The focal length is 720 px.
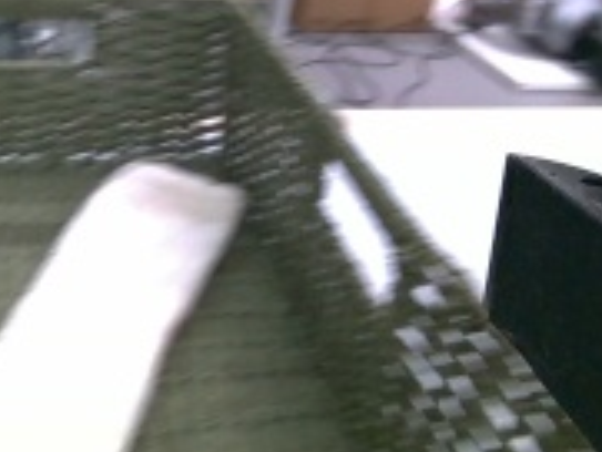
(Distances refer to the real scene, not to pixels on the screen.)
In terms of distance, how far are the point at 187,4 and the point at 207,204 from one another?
12.1 cm

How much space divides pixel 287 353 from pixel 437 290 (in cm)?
12.4

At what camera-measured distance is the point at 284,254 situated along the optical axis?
386 millimetres

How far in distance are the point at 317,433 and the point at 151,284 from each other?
10.4 centimetres

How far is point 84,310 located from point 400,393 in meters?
0.15

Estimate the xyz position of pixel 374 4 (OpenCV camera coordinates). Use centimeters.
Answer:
(26.0, -81.3, 269.1)

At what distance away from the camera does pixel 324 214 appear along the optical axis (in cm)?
33.3

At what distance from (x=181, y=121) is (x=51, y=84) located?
0.09 m

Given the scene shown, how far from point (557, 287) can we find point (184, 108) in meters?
0.38

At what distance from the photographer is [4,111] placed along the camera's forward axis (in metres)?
0.42

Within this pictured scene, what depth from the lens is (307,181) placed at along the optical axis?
347 mm

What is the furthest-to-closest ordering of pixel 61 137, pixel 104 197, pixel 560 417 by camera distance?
pixel 61 137 > pixel 104 197 > pixel 560 417

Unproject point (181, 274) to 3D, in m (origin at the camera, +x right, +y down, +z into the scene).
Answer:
(-0.062, 0.025, 0.367)

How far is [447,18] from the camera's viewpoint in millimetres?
2936

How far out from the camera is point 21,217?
1.315ft

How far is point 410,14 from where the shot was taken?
9.148 ft

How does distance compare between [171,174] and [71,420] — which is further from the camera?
[171,174]

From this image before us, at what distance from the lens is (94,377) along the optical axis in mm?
309

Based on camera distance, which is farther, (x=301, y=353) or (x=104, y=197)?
(x=104, y=197)

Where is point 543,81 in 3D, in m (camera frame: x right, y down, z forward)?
(0.787, -0.488, 2.569)

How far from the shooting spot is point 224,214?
40.6cm

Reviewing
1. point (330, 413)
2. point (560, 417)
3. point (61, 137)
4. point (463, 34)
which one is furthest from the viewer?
point (463, 34)
